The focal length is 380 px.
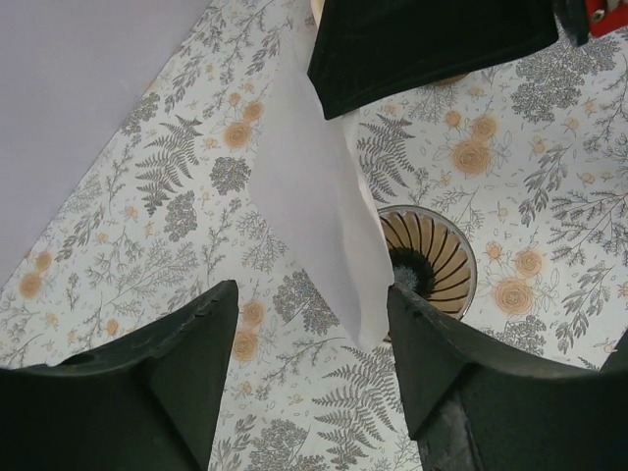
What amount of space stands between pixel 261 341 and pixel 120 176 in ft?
1.09

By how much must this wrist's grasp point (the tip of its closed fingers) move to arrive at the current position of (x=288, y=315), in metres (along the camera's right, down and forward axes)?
(-0.031, 0.076, 0.330)

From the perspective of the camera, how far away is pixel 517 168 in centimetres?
45.3

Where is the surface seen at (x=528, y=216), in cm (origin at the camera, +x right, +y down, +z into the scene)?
(24.7, -2.6, 44.0)

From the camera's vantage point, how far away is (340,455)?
43.6cm

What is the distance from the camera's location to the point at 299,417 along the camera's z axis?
45.3cm

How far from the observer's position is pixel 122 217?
55.9 centimetres

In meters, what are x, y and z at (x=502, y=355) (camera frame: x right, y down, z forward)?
(0.038, 0.023, 0.076)

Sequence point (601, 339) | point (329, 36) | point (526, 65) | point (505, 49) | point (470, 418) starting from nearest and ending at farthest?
1. point (470, 418)
2. point (505, 49)
3. point (329, 36)
4. point (601, 339)
5. point (526, 65)

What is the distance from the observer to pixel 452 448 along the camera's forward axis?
7.9cm

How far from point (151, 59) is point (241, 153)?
0.699ft

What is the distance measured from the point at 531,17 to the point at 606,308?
0.43 meters

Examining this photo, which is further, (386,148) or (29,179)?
(29,179)

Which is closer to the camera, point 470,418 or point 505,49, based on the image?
point 470,418

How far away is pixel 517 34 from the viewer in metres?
0.10

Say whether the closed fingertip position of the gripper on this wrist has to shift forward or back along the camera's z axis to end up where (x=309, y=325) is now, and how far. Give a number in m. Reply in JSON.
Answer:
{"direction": "forward", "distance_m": 0.322}

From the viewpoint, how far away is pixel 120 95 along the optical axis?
1.850ft

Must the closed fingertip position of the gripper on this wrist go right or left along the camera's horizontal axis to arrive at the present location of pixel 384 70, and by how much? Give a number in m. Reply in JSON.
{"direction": "right", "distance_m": 0.024}

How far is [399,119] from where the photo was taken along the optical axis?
495 mm

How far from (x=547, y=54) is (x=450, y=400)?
0.54 meters

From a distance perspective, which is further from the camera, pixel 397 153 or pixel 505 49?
pixel 397 153

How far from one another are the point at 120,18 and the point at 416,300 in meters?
0.57

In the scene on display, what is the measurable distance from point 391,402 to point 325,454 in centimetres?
9.8

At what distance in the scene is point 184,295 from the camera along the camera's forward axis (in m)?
0.51

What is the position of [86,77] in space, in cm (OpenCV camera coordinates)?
(-30.8, -21.8, 51.0)

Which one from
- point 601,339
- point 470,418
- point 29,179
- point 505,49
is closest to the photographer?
point 470,418

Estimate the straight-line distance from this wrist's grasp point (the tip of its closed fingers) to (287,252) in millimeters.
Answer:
348
